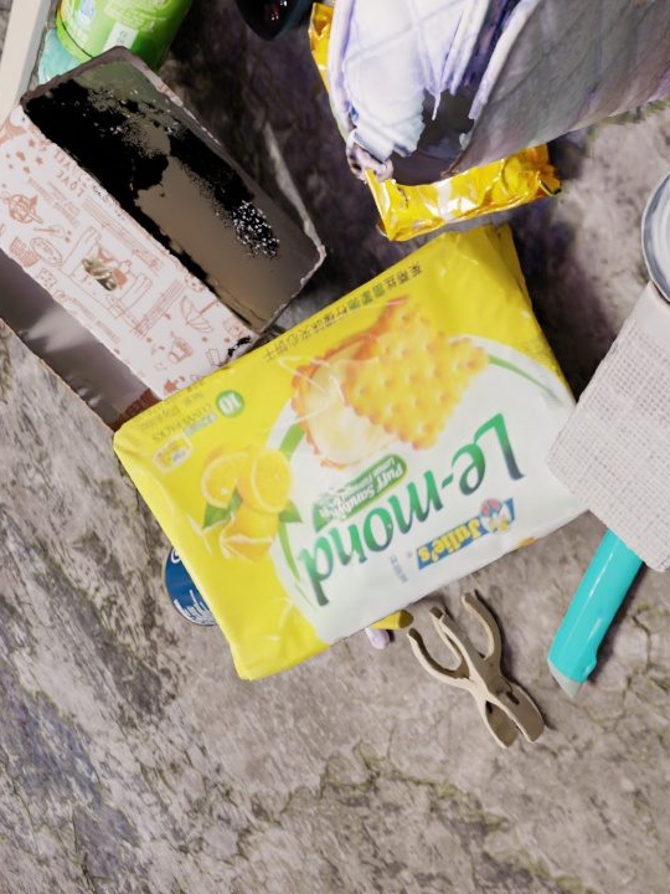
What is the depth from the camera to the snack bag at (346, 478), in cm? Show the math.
Opposite edges: (181, 559), (549, 349)
Real span across the view: about 22.4 cm
Apparent span = sqrt((549 - 181)^2 + (559 - 349)^2) = 424 px
Focal length: about 1140 px
Depth = focal length * real span / apparent span = 1140 * 22.4 / 424 = 60.2 cm
